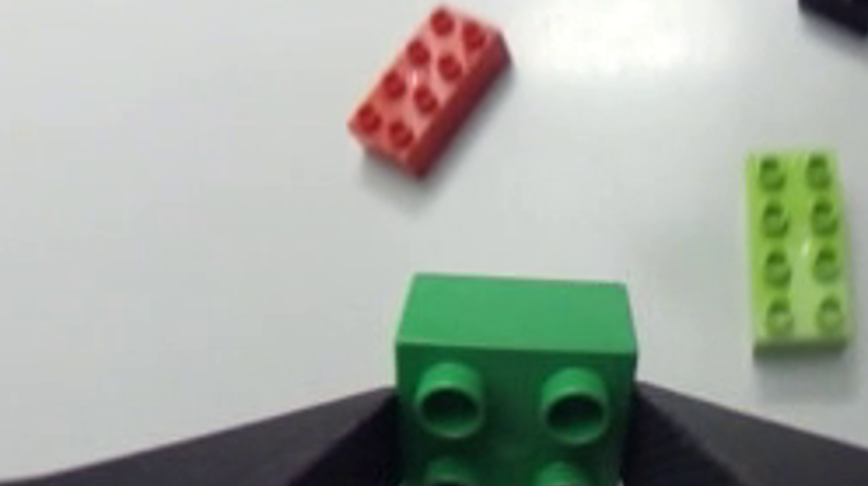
- Suppose someone stood far beyond both objects, looking straight back toward the camera. Which would be farther from them, the square green brick seen at column 516, row 400 or the slantwise red brick seen at column 428, row 89?
- The square green brick
- If the camera's view of one object were obstructed by the other after lining them up, which would be doing the obstructing, the square green brick seen at column 516, row 400 or the slantwise red brick seen at column 428, row 89?
- The square green brick
